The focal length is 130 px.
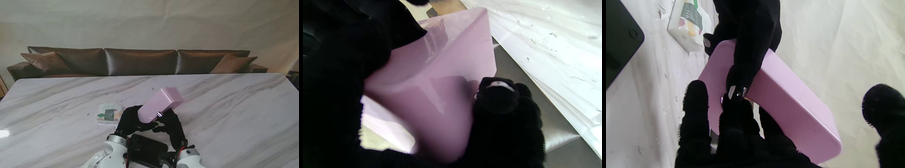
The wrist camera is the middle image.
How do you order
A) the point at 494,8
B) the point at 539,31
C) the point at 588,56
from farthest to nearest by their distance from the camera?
the point at 494,8
the point at 539,31
the point at 588,56

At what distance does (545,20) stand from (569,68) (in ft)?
0.31

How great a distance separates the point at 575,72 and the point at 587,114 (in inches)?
4.96

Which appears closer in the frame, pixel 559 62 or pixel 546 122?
pixel 559 62

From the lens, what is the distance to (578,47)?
173 mm

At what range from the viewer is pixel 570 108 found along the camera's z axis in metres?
0.32

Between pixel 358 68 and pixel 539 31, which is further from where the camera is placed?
pixel 539 31

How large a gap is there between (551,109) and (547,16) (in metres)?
0.34

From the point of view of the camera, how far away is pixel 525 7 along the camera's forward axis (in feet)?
0.71

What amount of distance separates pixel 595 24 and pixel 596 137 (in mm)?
306

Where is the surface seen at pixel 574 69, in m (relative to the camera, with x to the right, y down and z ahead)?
(0.208, -0.029, 0.213)

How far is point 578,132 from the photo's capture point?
0.37 metres

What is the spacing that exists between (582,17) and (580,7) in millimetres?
12

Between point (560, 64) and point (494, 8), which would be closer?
point (560, 64)

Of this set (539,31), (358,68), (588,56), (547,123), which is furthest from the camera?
(547,123)

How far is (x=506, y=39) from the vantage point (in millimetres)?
414

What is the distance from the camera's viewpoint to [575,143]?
374 millimetres

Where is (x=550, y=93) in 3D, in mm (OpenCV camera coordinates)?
(299, 23, 382)

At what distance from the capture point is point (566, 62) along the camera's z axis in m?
0.22

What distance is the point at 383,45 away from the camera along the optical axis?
68mm

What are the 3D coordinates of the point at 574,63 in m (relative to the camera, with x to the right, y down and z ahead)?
(0.198, -0.036, 0.201)

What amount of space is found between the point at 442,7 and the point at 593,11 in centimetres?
64.2

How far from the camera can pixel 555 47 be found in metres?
0.22
